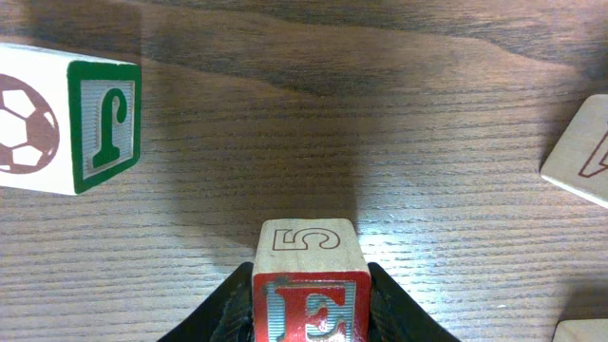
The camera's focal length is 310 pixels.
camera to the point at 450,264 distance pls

~11.2 centimetres

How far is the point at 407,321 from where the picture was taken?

~6.2 centimetres

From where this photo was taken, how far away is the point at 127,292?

~11.2 centimetres

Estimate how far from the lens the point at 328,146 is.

~9.8 centimetres

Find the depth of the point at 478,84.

~9.4 centimetres

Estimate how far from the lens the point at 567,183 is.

~9.2 centimetres

